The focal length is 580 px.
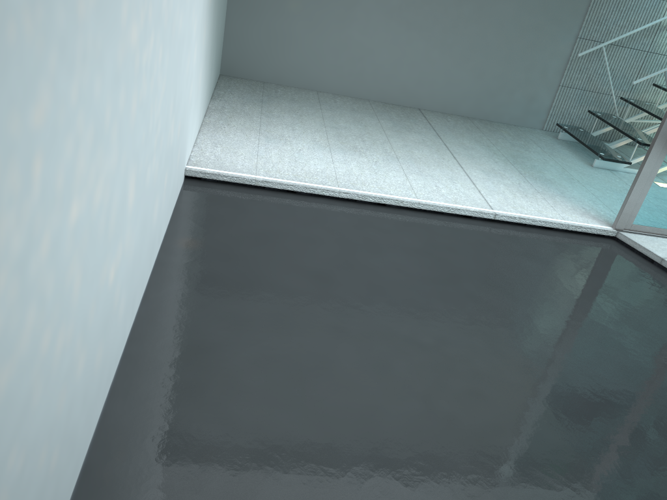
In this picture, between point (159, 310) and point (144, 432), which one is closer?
point (144, 432)

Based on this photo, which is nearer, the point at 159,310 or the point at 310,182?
the point at 159,310

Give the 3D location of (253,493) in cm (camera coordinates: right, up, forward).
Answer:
(-20, -66, 144)

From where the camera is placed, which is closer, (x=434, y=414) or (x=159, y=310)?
(x=434, y=414)

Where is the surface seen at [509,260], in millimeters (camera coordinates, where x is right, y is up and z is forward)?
(875, -149, 2866)

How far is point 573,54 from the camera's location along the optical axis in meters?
4.84

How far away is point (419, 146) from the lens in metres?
4.02

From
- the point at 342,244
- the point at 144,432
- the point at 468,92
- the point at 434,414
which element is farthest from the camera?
the point at 468,92

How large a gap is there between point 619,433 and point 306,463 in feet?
3.53

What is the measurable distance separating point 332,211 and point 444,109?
96.0 inches

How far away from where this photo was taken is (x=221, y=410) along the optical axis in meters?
1.66

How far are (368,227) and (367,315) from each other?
75 cm

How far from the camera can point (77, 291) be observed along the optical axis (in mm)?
1160

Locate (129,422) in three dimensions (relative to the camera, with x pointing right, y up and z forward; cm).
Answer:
(-55, -52, 156)

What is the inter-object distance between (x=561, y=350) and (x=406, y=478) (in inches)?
39.2

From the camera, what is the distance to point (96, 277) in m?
1.31

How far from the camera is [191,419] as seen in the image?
1.61 m

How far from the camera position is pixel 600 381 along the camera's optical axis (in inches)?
83.9

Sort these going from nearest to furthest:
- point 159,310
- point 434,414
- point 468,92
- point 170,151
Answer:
point 434,414 → point 159,310 → point 170,151 → point 468,92

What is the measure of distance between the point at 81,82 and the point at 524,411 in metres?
1.64

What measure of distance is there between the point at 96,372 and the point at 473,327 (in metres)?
1.42

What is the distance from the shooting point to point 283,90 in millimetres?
4634

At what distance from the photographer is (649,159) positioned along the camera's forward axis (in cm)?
314
